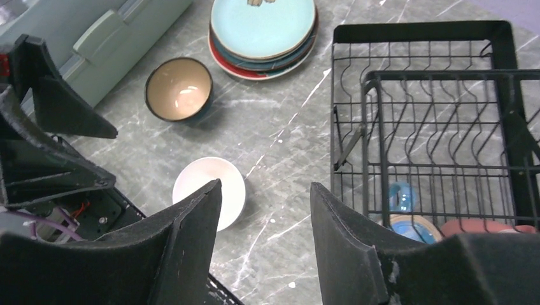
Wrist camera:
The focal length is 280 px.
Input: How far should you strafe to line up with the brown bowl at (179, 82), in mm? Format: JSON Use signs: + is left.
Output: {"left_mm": 178}
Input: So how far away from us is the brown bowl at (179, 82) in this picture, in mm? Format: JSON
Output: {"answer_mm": 524}
